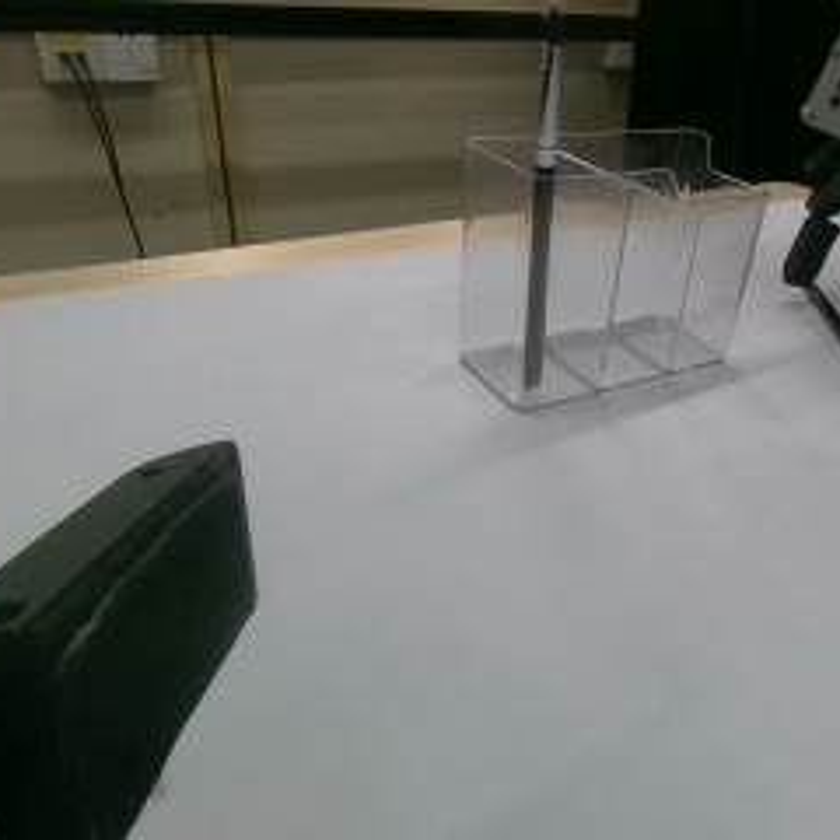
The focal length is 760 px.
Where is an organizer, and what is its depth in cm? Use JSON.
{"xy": [656, 218], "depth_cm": 30.8}
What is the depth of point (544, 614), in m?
0.232
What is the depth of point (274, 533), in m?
0.252
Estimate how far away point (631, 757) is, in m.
0.193
